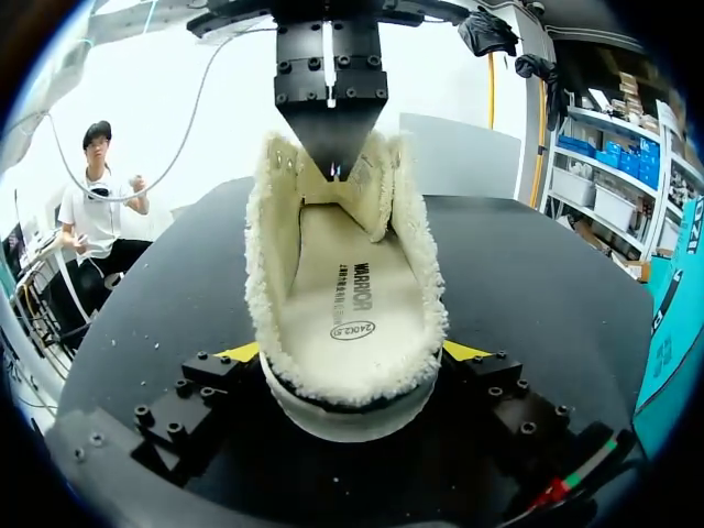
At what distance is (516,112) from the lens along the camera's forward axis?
4.472 feet

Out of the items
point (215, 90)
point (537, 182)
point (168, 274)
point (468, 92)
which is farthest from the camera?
point (537, 182)

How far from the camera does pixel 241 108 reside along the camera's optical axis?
41.76 inches

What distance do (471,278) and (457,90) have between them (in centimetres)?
170.8

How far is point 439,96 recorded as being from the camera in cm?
121.7

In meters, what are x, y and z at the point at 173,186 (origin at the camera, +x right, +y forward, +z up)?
(-1.293, 1.185, 0.537)

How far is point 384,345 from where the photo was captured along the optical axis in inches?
3.12

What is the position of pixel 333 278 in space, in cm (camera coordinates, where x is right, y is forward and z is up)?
(-1.3, 13.1, -0.9)

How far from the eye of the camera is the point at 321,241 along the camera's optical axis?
15.1 centimetres

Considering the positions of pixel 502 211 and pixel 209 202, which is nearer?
pixel 502 211

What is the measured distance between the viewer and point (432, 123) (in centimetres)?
30.9

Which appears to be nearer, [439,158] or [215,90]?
[439,158]

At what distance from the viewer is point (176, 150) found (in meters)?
1.057

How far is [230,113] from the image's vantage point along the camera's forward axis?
1.058 metres

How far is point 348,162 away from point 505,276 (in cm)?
16.6

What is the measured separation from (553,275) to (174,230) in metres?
0.499

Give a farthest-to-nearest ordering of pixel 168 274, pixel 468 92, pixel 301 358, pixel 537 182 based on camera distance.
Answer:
pixel 537 182 → pixel 468 92 → pixel 168 274 → pixel 301 358

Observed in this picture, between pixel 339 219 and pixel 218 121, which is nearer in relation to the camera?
pixel 339 219

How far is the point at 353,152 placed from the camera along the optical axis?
0.085 metres

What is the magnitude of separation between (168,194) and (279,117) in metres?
0.968

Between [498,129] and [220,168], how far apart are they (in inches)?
88.83

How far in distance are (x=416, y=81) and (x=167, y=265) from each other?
1678 mm

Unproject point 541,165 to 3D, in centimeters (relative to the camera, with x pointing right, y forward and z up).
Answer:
(155.9, 133.9, 81.3)
